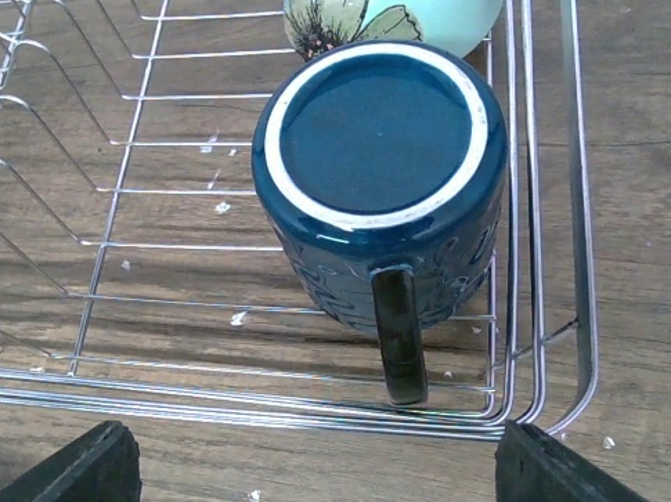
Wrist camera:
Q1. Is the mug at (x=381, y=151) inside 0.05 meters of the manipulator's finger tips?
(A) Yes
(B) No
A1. (B)

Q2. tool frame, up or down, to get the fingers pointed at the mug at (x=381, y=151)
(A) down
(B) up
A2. (B)

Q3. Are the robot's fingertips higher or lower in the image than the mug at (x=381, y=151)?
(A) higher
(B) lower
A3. (B)

